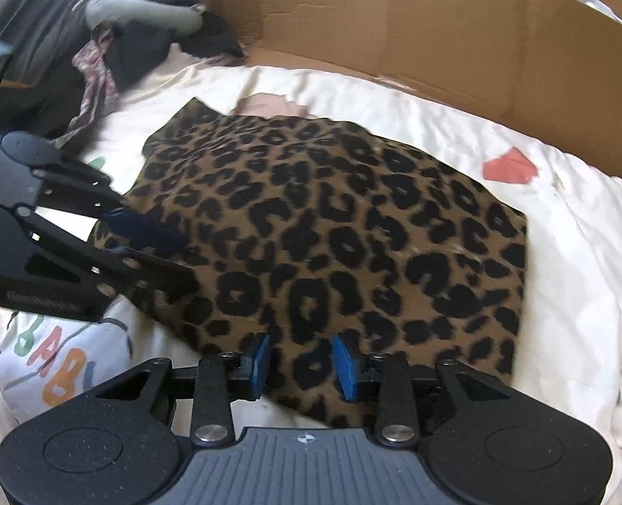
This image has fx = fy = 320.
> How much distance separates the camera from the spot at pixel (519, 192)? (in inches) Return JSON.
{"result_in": 10.2}
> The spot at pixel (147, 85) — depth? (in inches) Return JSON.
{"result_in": 16.3}
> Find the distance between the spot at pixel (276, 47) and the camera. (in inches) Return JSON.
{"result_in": 21.9}
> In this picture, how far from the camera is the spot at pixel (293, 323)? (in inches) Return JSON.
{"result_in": 6.7}
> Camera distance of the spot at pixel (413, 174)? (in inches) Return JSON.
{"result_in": 8.6}
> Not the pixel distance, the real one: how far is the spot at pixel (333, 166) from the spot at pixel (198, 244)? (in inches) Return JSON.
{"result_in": 4.2}
